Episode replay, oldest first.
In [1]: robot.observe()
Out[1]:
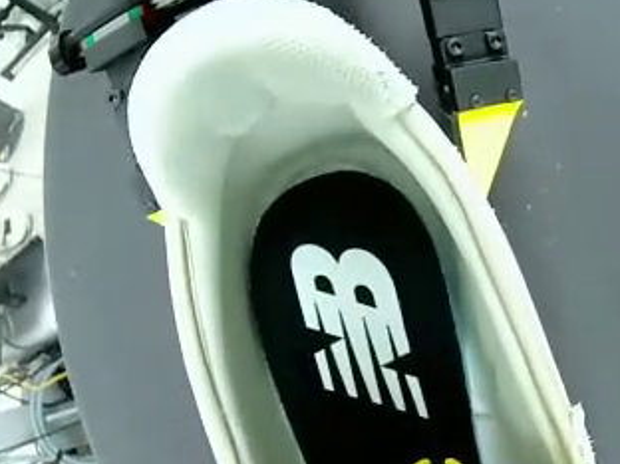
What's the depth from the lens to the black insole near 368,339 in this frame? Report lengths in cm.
11.9 centimeters.
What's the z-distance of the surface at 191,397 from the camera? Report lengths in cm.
17.7 centimeters.
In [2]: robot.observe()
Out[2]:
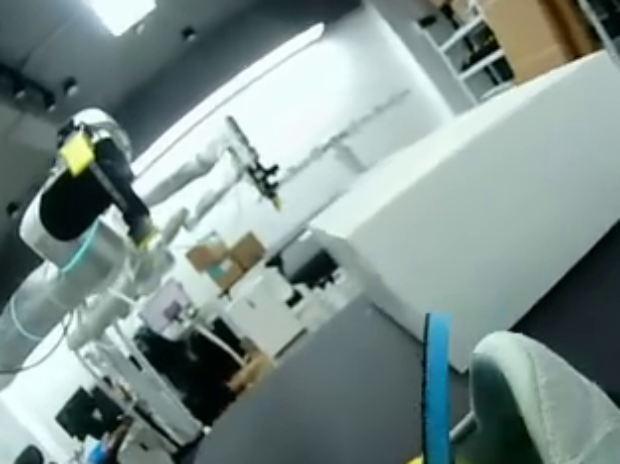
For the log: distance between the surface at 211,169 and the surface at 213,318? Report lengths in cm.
323.8 centimeters.
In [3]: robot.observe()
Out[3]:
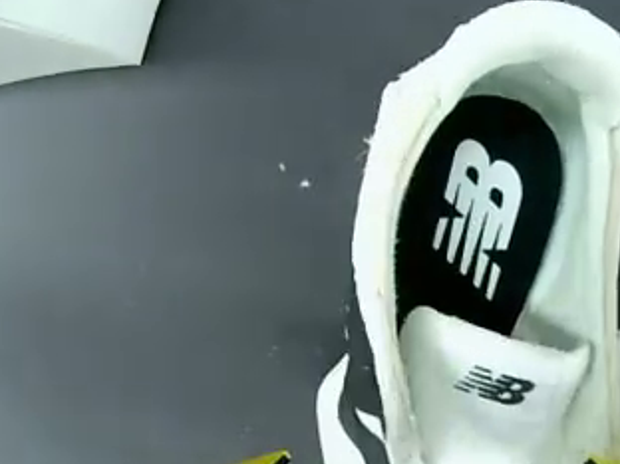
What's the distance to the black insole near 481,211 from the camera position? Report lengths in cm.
14.9 centimeters.
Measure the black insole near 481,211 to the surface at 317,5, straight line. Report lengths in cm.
13.8 centimeters.
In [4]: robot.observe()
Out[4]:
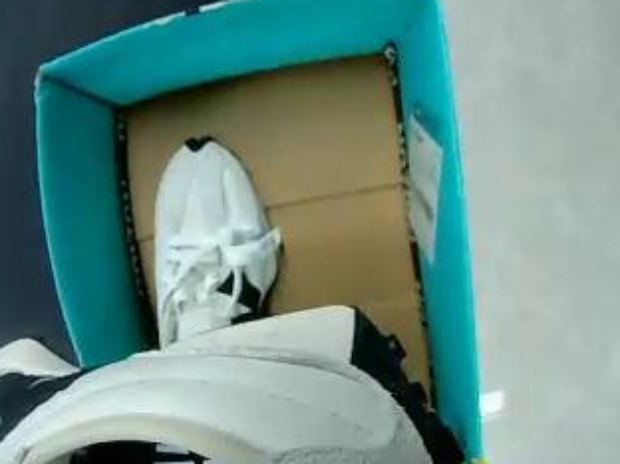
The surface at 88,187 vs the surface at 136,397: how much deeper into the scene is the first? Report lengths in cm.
24.1 centimeters.
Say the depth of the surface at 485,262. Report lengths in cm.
120.1 centimeters.
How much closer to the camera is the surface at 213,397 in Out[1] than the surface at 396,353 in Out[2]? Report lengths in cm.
32.1 centimeters.
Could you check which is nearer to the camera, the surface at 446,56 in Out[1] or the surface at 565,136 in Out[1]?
The surface at 446,56 in Out[1].
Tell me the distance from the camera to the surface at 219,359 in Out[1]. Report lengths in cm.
9.1 centimeters.
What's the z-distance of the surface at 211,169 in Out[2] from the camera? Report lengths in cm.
161.7 centimeters.
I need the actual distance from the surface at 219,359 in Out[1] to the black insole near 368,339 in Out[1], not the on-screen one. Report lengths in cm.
4.7 centimeters.
